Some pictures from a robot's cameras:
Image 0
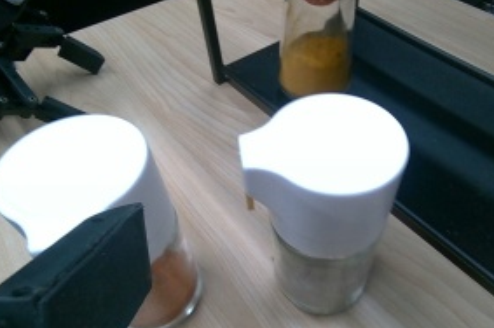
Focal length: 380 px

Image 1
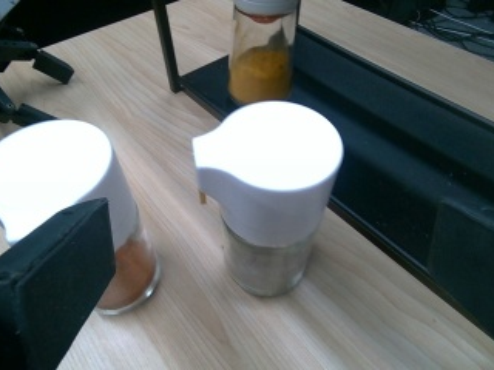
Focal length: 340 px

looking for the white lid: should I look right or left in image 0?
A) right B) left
B) left
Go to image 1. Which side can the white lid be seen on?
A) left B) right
A) left
